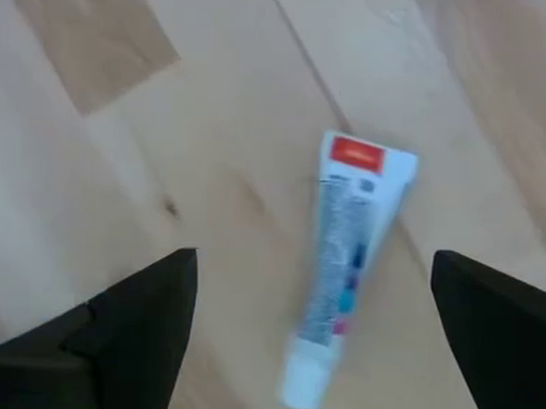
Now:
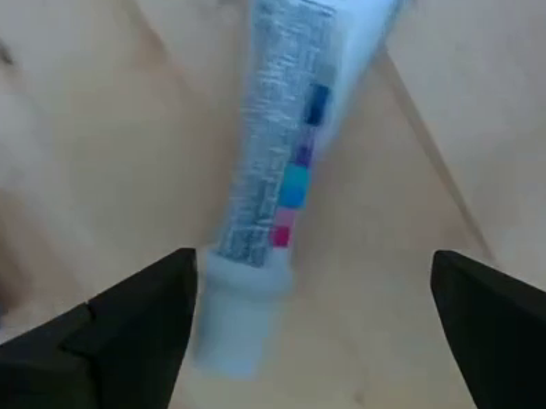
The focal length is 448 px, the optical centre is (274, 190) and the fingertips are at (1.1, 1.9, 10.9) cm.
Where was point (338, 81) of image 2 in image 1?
[371, 241]
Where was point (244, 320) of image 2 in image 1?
[314, 378]
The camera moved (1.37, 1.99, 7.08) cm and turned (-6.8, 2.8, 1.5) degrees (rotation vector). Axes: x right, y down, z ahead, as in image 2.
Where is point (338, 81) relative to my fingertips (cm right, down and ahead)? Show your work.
Same point in image 1: (371, 241)
Lens distortion: small
Corrected for the turn = (371, 241) rotated by (6.8, -2.8, -1.5) degrees = (348, 185)
Parallax in y = 185 − 81 = 104 px
Pixels from centre = 185 − 190 = -5 px
Depth = (focal length × move down − pixels from centre × move ahead) ÷ parallax = (448 × 1.99 − (-5) × 7.08) ÷ 104 = (891.52 − (-35.4)) ÷ 104 = 926.92 ÷ 104 = 8.9 cm
Right of the camera = (x − centre x) × depth ÷ focal length = (338 − 274) × 8.9 ÷ 448 = 1.3 cm
Down from the camera = (y − centre y) × depth ÷ focal length = (81 − 190) × 8.9 ÷ 448 = -2.2 cm
From the fingertips = (right, down, depth) − fingertips = (1.3, -2.2, 8.9) − (1.1, 1.9, 10.9) = (0.2, -4.1, -2.0) cm
If I closed now, would that point be between the fingertips? no
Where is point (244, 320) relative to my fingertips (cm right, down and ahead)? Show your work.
Same point in image 1: (314, 378)
Lens distortion: small
Corrected for the turn = (314, 378) rotated by (6.8, -2.8, -1.5) degrees = (295, 317)
Parallax in x = 295 − 244 = 51 px
Pixels from centre = 295 − 274 = 21 px
Depth = (focal length × move right − pixels from centre × move ahead) ÷ parallax = (448 × 1.37 − 21 × 7.08) ÷ 51 = (613.76 − 148.68) ÷ 51 = 465.08 ÷ 51 = 9.1 cm
Right of the camera = (x − centre x) × depth ÷ focal length = (244 − 274) × 9.1 ÷ 448 = -0.6 cm
Down from the camera = (y − centre y) × depth ÷ focal length = (320 − 190) × 9.1 ÷ 448 = 2.6 cm
From the fingertips = (right, down, depth) − fingertips = (-0.6, 2.6, 9.1) − (1.1, 1.9, 10.9) = (-1.7, 0.7, -1.8) cm
If I closed now, would that point be between the fingertips? yes
